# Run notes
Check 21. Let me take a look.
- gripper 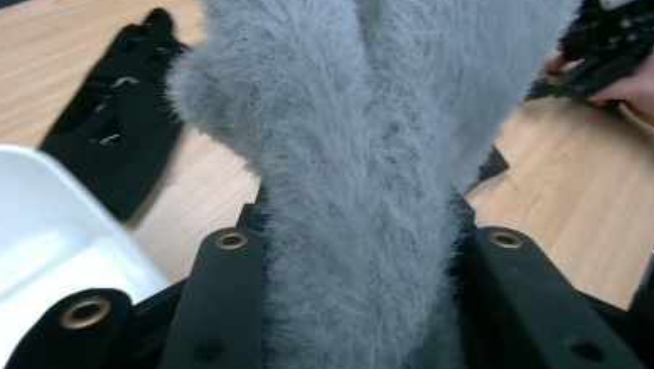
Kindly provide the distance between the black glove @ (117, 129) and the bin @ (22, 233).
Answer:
10.1 centimeters
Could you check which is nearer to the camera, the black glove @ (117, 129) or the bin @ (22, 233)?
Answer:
The bin
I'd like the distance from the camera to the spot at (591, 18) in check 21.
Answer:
38.9 centimeters
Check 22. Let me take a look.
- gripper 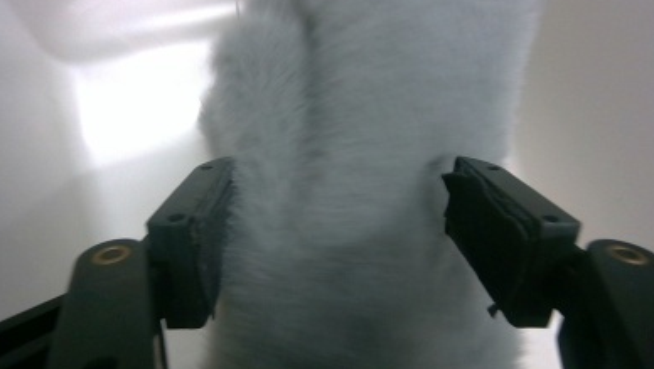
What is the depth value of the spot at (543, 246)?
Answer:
7.5 centimeters
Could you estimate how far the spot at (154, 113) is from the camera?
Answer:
14.6 centimeters
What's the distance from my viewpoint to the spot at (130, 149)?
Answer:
14.1 centimeters
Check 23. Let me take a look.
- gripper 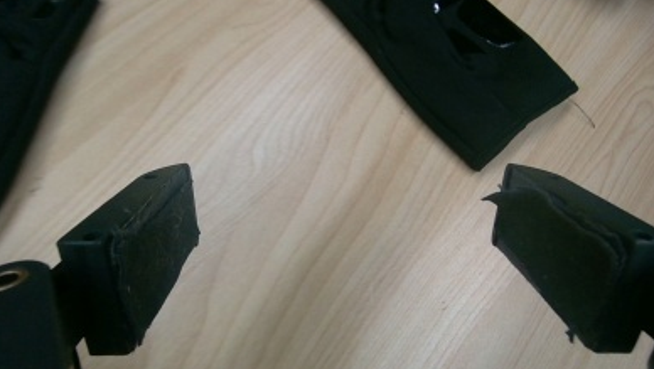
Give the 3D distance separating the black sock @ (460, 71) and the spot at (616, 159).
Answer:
11.0 centimeters
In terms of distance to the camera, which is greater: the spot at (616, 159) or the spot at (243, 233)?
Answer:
The spot at (616, 159)
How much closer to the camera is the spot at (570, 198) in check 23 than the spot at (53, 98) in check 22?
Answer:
5.9 centimeters
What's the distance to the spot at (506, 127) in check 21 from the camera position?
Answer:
41.1 centimeters
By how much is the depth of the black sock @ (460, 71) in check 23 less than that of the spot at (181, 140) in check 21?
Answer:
9.7 centimeters
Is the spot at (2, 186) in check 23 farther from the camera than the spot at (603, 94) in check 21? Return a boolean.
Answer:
False
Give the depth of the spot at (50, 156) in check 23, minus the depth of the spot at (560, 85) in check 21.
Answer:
-19.0 centimeters
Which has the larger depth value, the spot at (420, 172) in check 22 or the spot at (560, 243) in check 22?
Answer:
The spot at (420, 172) in check 22
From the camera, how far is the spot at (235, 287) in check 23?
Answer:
17.9 centimeters
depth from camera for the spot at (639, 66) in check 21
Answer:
37.7 centimeters
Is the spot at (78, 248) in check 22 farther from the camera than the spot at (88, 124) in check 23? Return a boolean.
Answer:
False
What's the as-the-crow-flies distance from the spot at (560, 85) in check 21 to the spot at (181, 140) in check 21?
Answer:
38.5 centimeters
